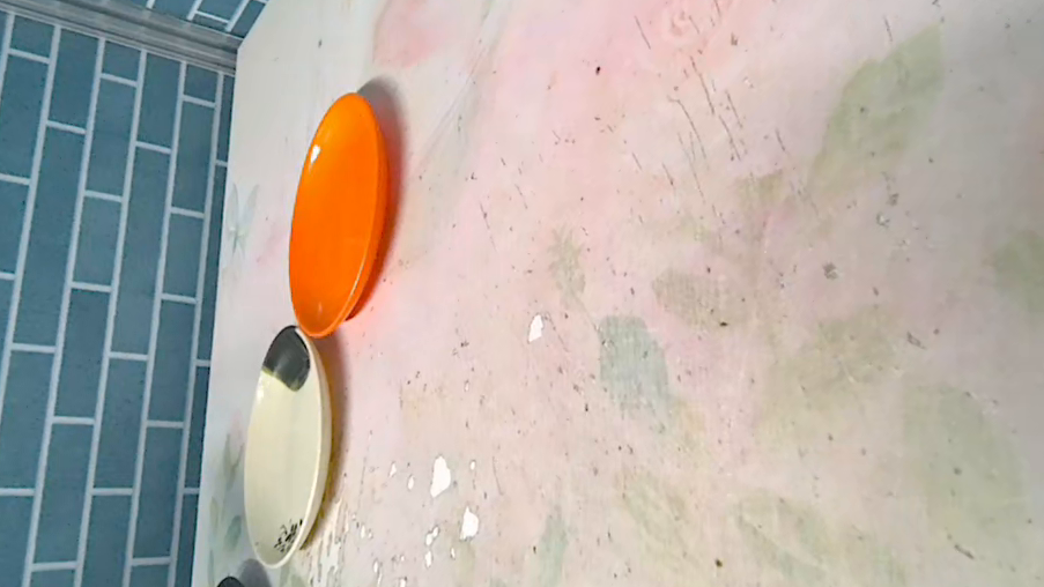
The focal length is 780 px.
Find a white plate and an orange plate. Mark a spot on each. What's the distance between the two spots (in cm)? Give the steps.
White plate: at (289, 426), depth: about 57.2 cm
Orange plate: at (343, 200), depth: about 52.5 cm
Offset across the image: about 16.0 cm
Depth offset = 57.2 - 52.5 = 4.7 cm
Straight-line distance = sqrt(offset across the image^2 + depth offset^2) = sqrt(16.0^2 + 4.7^2) = 16.7 cm
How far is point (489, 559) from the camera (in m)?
0.346
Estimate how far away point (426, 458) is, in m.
0.404
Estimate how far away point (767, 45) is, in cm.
25.7
